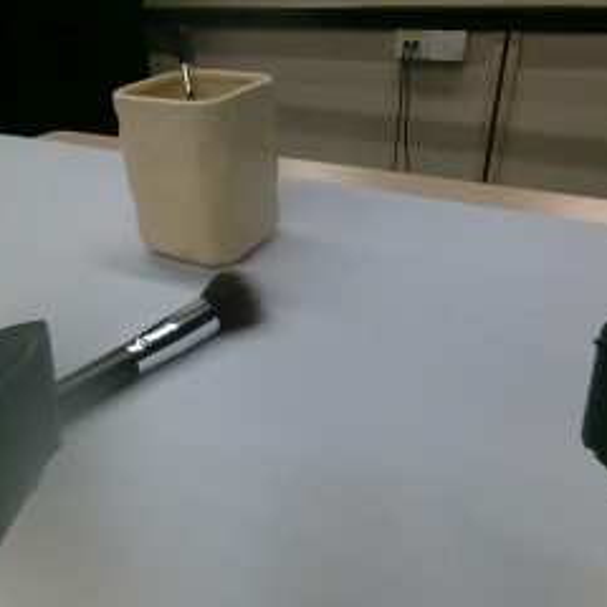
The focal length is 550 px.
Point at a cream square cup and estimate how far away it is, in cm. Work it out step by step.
Location: (198, 142)
Edges: (194, 100), (212, 266)
Span in the image = sqrt((212 - 194)^2 + (266 - 100)^2) = 167 px
Real span ≈ 10.3 cm
Distance = focal length * real span / span in the image = 550 * 10.3 / 167 = 33.9 cm
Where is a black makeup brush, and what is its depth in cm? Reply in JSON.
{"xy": [223, 309], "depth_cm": 29.5}
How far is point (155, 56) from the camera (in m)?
1.742
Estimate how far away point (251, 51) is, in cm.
159.1
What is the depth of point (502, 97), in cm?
137.1
